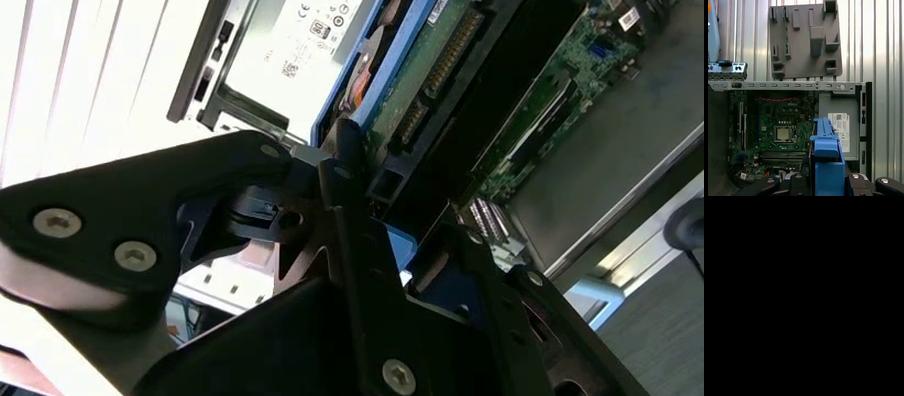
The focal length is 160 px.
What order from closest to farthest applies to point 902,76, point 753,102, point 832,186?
1. point 832,186
2. point 753,102
3. point 902,76

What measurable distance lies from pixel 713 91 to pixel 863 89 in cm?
34.6

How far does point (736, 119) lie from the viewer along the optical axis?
0.465 m

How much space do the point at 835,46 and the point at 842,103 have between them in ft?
0.669

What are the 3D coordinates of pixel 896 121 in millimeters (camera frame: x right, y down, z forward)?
(272, 70, 467)

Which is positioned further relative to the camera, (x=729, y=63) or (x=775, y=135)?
(x=775, y=135)

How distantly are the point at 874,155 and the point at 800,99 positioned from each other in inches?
10.79

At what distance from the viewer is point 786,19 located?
47.0cm

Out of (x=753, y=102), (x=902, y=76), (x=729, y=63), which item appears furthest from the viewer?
(x=902, y=76)

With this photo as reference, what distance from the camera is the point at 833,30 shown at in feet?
1.555

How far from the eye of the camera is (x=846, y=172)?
118mm

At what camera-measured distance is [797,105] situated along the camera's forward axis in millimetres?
461

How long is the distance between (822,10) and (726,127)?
43.4cm

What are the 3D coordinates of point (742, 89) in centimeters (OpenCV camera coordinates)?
(-12.1, -1.7, 31.3)

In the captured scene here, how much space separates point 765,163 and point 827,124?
13.84 inches

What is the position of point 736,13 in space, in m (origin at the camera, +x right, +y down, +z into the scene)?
(-0.210, -0.256, 0.499)

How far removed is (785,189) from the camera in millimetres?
100

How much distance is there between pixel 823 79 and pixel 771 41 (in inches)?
7.46

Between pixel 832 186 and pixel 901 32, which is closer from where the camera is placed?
pixel 832 186

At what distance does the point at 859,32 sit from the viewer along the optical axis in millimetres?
482

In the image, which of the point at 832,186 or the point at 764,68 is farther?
the point at 764,68

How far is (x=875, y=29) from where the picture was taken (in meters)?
0.481

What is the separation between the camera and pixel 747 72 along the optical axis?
0.489 metres
